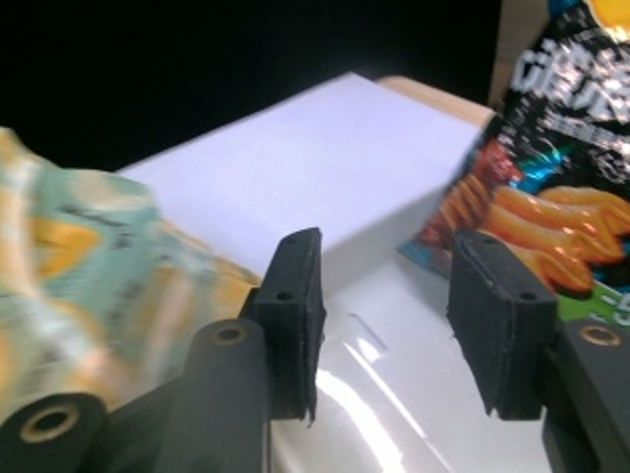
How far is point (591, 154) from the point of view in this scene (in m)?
0.16

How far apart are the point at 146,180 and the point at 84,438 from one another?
42.6 cm

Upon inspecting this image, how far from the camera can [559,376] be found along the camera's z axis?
0.215ft

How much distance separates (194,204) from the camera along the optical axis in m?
0.39

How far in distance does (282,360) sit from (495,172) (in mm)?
149

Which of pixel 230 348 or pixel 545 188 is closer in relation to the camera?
pixel 230 348

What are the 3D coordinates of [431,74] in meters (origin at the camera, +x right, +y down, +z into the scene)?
(0.371, -0.511, 1.343)

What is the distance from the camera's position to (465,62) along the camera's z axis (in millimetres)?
1240

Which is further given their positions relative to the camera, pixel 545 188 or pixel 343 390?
pixel 343 390

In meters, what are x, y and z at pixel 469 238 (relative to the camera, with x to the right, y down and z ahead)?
(0.035, 0.000, 0.094)

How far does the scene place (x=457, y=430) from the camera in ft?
0.63

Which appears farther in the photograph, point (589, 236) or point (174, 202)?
point (174, 202)

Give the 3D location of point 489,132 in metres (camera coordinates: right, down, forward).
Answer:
(0.081, -0.048, 0.194)

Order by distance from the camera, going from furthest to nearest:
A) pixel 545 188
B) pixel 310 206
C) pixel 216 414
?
pixel 310 206, pixel 545 188, pixel 216 414

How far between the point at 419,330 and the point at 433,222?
0.200ft

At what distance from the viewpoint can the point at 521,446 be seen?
0.591ft

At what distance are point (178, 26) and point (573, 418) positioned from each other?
0.98 meters

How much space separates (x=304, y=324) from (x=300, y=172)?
33.1 centimetres

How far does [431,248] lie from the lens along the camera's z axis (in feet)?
0.73

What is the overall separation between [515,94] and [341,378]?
16.0 cm

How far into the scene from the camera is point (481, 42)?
1169mm

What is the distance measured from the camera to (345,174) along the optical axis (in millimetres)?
376

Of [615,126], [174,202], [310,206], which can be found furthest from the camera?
[174,202]
